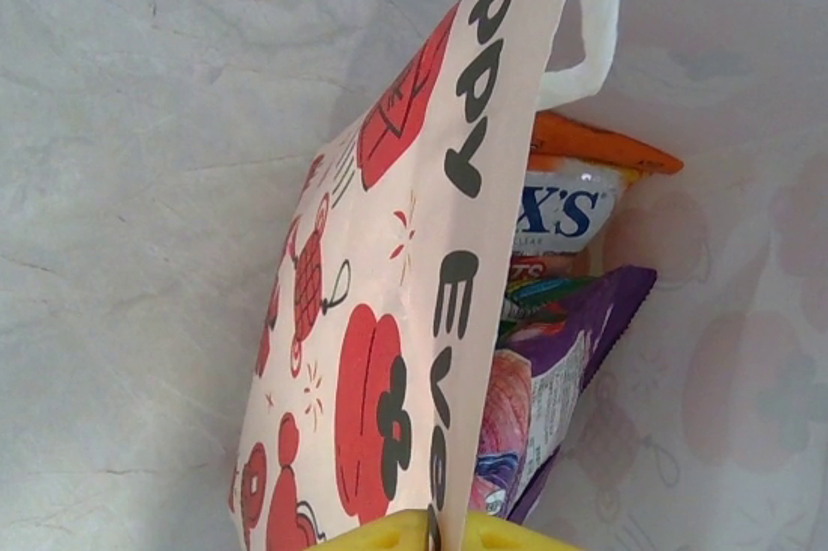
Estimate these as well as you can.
1. how far ahead of the gripper tips is the purple packet at (x=550, y=357) along its axis
9.4 cm or so.
2. Where does the purple packet at (x=550, y=357) sit, left or right, with respect to the gripper?
My answer: right.
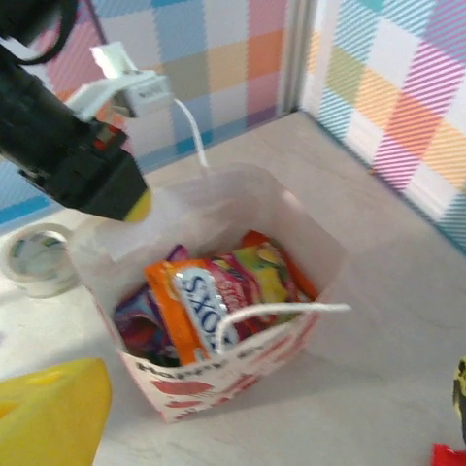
3. how far ahead of the gripper tips is the bag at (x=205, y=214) along its axis
30.4 cm or so.
4. Where does the bag sit, left or right, with respect to the gripper?
My answer: left.
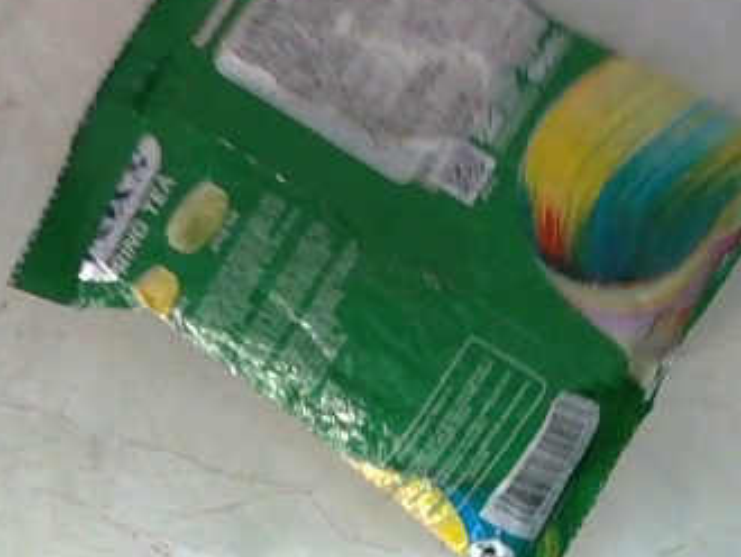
5. how far ahead of the gripper tips is the green packet along its axis
10.8 cm or so.
6. Where does the green packet sit, left or right, with respect to the gripper?
My answer: right.
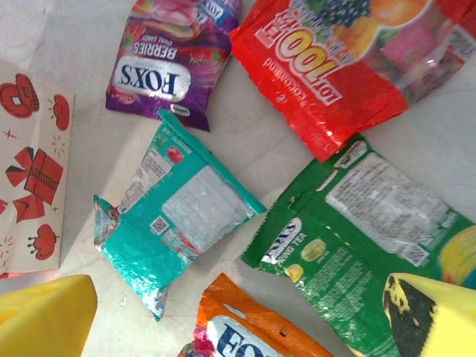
7. how far ahead of the gripper tips is the green packet at (x=352, y=222) along its axis
10.2 cm or so.
8. Where does the green packet at (x=352, y=222) sit, left or right, with respect to the gripper?
My answer: right.
